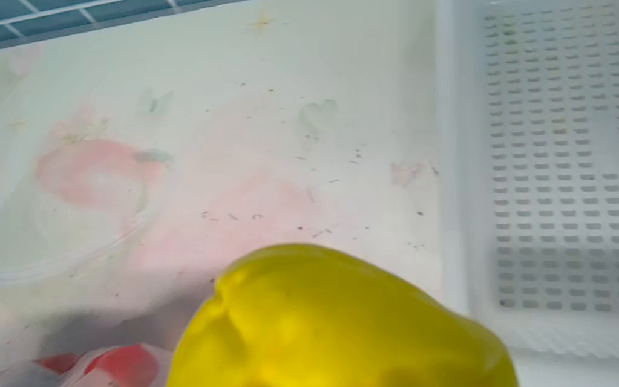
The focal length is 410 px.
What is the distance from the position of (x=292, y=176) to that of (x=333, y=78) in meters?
0.110

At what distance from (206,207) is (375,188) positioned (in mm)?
173

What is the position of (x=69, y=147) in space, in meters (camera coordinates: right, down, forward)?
(-0.292, -0.052, 0.490)

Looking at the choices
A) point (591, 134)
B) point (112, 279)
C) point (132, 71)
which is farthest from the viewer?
point (132, 71)

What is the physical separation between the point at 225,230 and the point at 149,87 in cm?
21.0

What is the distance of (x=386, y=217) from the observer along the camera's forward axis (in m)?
0.372

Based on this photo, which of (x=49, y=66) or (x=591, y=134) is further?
(x=49, y=66)

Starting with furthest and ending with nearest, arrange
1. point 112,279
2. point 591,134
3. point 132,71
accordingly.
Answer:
1. point 132,71
2. point 112,279
3. point 591,134

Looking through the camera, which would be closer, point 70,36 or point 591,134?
point 591,134

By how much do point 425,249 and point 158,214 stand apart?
0.894ft

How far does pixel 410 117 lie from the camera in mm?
399

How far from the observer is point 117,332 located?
1.300 feet

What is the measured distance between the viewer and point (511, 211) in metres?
0.345

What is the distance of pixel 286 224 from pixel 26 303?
11.70 inches

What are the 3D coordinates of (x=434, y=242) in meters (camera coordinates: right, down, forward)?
(0.108, 0.040, 0.354)

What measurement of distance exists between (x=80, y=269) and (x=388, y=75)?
0.377 metres

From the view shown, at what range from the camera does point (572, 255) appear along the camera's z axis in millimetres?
323

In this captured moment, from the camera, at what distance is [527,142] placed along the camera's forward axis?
1.182ft

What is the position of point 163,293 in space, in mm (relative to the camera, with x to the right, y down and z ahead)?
(-144, 93, 399)

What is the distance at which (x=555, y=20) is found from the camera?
391mm

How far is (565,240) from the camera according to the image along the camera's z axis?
1.075 feet

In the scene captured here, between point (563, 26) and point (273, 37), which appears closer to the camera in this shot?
point (563, 26)

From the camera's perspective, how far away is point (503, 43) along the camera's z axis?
0.400m
